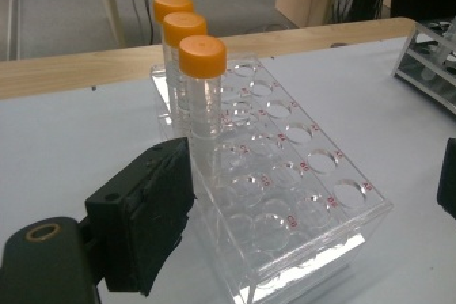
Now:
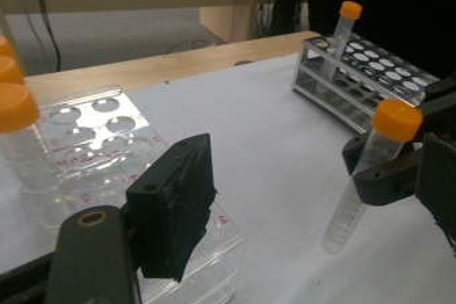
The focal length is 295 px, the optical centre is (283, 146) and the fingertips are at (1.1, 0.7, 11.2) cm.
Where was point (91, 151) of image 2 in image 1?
[238, 108]
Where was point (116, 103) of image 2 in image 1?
[251, 69]
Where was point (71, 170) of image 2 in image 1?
[226, 122]
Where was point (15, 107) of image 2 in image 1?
[214, 56]
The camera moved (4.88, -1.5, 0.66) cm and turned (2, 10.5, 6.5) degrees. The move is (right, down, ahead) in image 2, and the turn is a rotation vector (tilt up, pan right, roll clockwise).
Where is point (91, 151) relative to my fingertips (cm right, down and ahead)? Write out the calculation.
Same point in image 1: (238, 108)
Lens distortion: small
Without the rotation = (238, 108) rotated by (-2, -10.5, -6.5) degrees = (177, 126)
Shift in x = 177 - 91 = 86 px
Pixels from centre = 177 - 283 = -106 px
Depth = (focal length × move right - pixels from centre × move ahead) / shift = (295 × 4.88 - (-106) × 0.66) / 86 = (1439.6 - (-69.96)) / 86 = 1509.56 / 86 = 17.6 cm
Right of the camera = (x - centre x) × depth / focal length = (91 - 283) × 17.6 / 295 = -11.5 cm
Down from the camera = (y - centre y) × depth / focal length = (151 - 146) × 17.6 / 295 = 0.3 cm
From the fingertips = (right, down, depth) - fingertips = (-11.5, 0.3, 17.6) - (1.1, 0.7, 11.2) = (-12.6, -0.4, 6.4) cm
Between the fingers? no
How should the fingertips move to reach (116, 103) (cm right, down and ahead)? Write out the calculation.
Same point in image 1: (251, 69)
Lens distortion: small
Without the rotation = (251, 69) rotated by (-2, -10.5, -6.5) degrees = (187, 84)
Shift in x = 187 - 116 = 71 px
Pixels from centre = 187 - 283 = -96 px
Depth = (focal length × move right - pixels from centre × move ahead) / shift = (295 × 4.88 - (-96) × 0.66) / 71 = (1439.6 - (-63.36)) / 71 = 1502.96 / 71 = 21.2 cm
Right of the camera ≈ -12.2 cm
Down from the camera ≈ -3.1 cm
From the fingertips = (right, down, depth) - fingertips = (-12.2, -3.1, 21.2) - (1.1, 0.7, 11.2) = (-13.3, -3.8, 10.0) cm
Between the fingers? no
